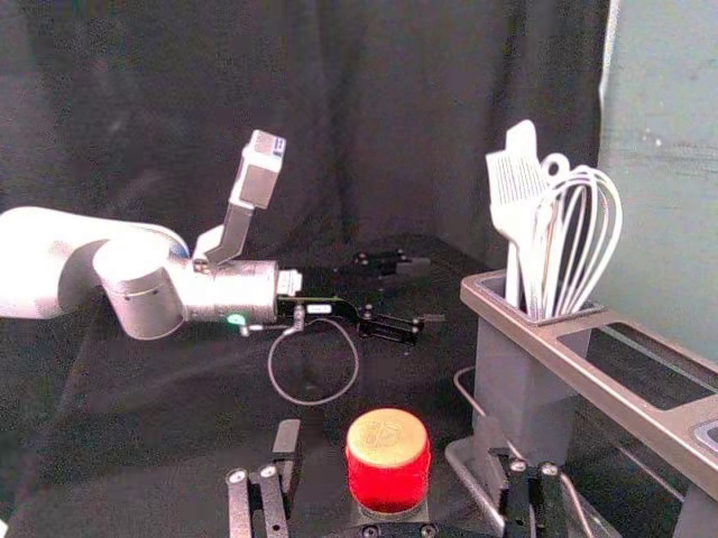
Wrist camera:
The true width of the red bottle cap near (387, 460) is 0.030 m.
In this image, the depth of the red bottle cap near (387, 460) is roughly 0.148 m.
